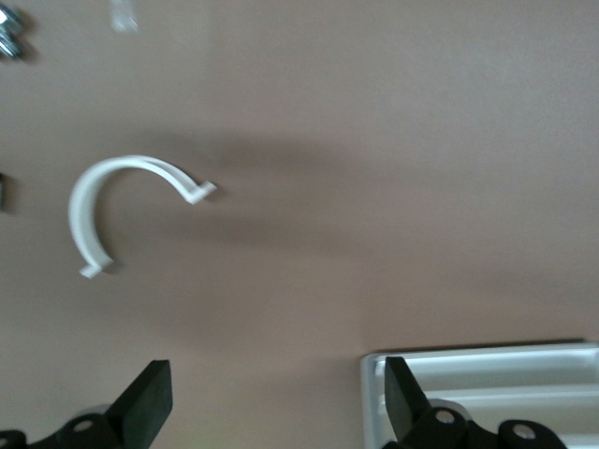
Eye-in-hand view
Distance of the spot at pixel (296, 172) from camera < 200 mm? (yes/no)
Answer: No
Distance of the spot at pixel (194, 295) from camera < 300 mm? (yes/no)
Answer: No
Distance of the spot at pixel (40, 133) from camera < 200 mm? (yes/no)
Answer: No
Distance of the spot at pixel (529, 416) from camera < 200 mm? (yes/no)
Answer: No
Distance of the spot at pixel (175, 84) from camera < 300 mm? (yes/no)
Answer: No
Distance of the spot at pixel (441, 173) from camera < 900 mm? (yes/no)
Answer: Yes
